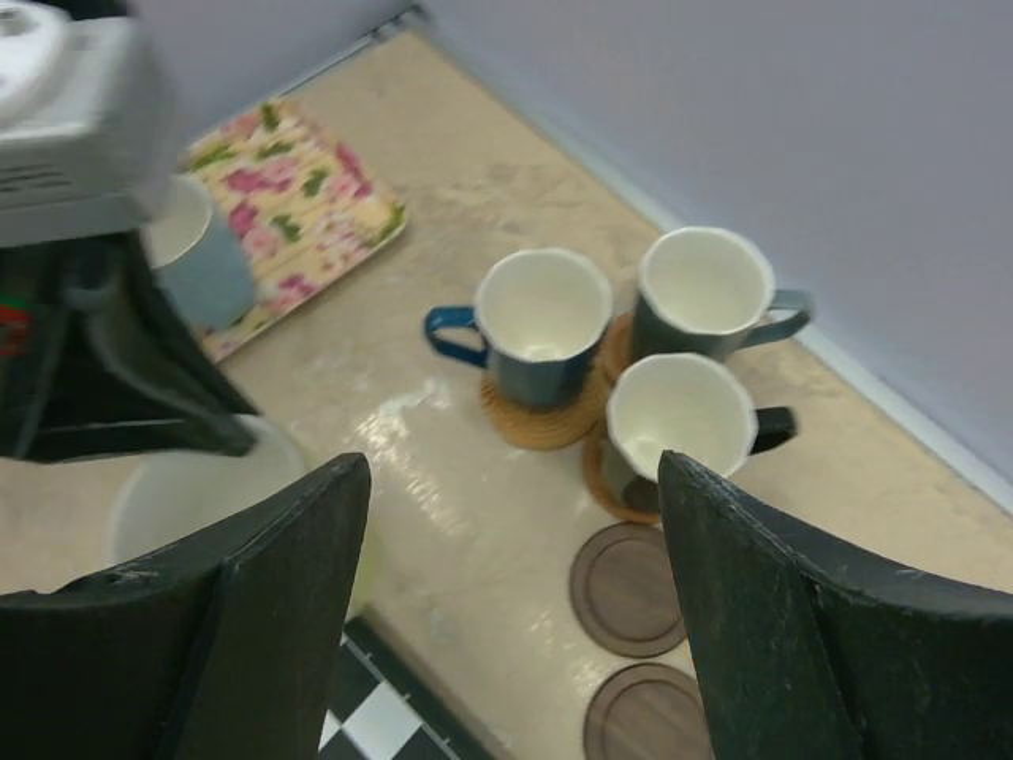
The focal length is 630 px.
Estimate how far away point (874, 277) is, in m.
0.46
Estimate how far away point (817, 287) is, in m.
0.51
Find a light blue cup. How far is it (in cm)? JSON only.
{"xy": [198, 262], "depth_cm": 42.8}
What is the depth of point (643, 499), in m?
0.39
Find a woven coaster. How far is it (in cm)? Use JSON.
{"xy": [526, 428], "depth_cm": 47.6}
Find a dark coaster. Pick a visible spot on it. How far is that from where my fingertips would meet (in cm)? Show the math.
Where the fingertips would meet: pixel (513, 464), depth ≈ 14.9 cm
Dark coaster: pixel (624, 594), depth ≈ 42.6 cm
Ahead = object depth - fingertip depth = 42.6 - 14.9 = 27.7 cm
Right of the fingertips ≈ 7.4 cm
Down from the fingertips ≈ 12.2 cm
Total distance = √(ahead² + right² + down²) = √(27.7² + 7.4² + 12.2²) = 31.2 cm
